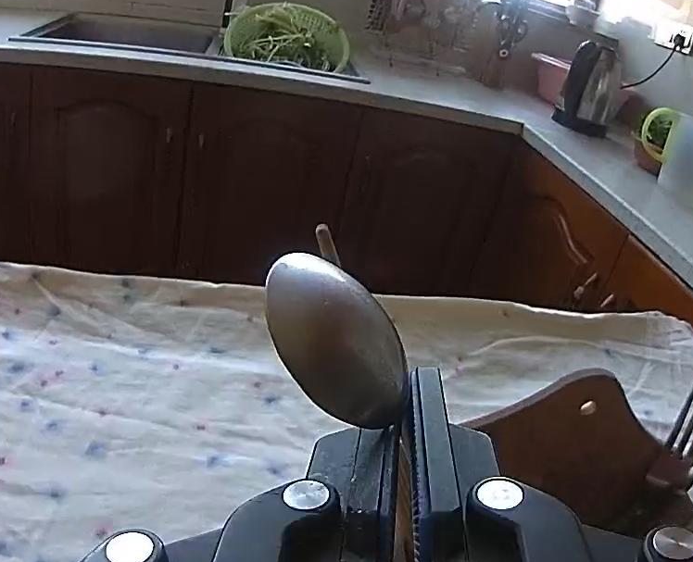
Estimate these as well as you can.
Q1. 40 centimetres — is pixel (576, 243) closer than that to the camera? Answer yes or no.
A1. No.

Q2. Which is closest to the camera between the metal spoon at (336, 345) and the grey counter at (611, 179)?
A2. The metal spoon.

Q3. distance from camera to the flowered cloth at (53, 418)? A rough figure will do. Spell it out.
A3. Thirty-four centimetres.

